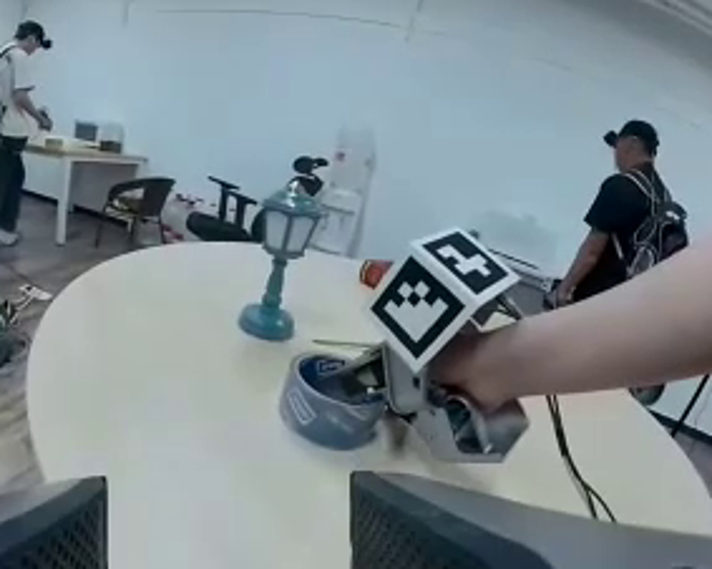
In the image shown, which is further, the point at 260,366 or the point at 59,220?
the point at 59,220

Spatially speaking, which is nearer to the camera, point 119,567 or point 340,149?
point 119,567

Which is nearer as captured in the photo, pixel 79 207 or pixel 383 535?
pixel 383 535

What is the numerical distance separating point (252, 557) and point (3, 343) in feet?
5.241

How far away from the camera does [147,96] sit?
9.861 ft

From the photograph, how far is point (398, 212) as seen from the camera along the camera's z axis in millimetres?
2987

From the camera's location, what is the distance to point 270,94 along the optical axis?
290.9 centimetres

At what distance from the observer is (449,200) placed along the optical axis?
2.934 metres

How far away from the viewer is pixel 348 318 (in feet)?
2.043

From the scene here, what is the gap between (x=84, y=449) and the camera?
0.679ft

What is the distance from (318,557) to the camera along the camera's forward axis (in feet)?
0.698

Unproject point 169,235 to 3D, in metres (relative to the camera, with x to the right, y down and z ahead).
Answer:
(-1.498, -0.423, 2.844)

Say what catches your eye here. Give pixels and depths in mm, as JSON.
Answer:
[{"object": "tape", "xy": [323, 404], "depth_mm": 307}]

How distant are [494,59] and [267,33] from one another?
69.81 inches

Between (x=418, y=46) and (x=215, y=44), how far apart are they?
1.695 meters

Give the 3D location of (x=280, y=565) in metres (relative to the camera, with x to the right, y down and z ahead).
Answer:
(-0.035, 0.171, 0.197)

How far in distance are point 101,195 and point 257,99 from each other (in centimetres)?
189.0

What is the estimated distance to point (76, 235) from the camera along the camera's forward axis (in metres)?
2.768
